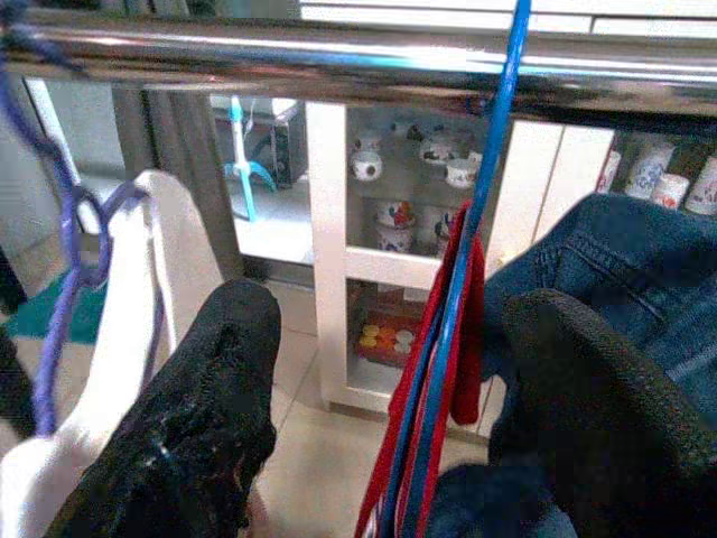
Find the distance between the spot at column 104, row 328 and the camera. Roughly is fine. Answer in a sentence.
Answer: The estimated depth of the spot at column 104, row 328 from the camera is 0.26 m.
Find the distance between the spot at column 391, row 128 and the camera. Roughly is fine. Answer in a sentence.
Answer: The estimated depth of the spot at column 391, row 128 from the camera is 0.79 m.
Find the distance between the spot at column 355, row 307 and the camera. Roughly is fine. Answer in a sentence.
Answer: The estimated depth of the spot at column 355, row 307 from the camera is 0.93 m.
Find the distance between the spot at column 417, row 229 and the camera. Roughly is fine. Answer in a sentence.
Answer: The estimated depth of the spot at column 417, row 229 from the camera is 0.87 m.
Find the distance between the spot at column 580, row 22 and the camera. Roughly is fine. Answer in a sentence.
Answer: The estimated depth of the spot at column 580, row 22 from the camera is 0.49 m.
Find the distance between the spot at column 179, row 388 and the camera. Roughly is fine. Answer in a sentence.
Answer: The estimated depth of the spot at column 179, row 388 from the camera is 0.06 m.
